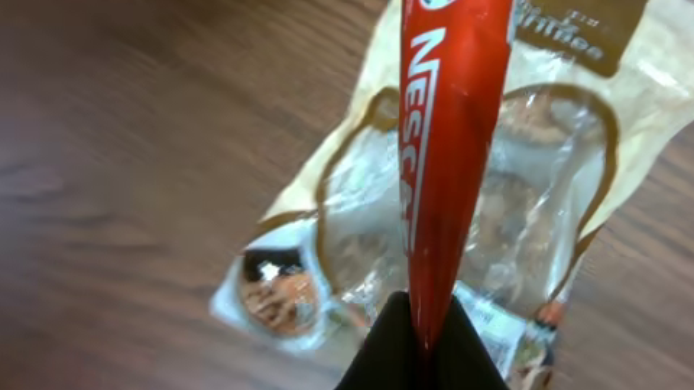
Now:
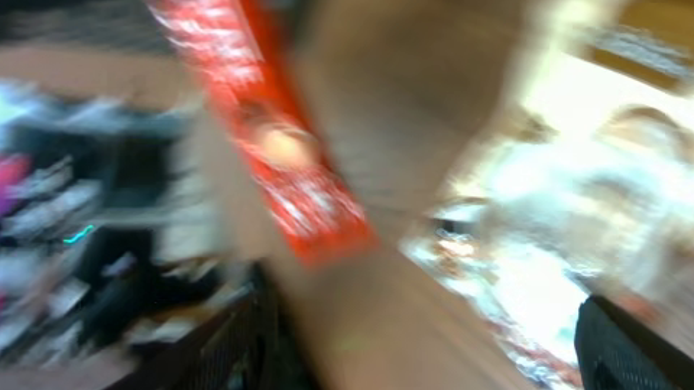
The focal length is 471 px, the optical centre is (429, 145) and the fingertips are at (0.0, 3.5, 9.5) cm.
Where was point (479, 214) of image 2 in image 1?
[308, 232]
